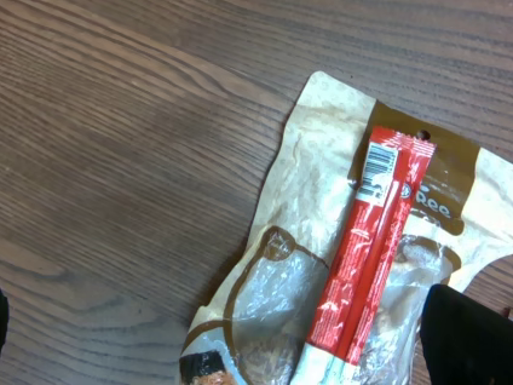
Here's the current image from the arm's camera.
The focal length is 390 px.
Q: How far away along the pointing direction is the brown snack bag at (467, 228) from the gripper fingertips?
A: 11.6 cm
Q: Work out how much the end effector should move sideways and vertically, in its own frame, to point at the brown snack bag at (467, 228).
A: right: 14.9 cm, down: 5.7 cm
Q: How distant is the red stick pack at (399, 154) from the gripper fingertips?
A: 16.4 cm
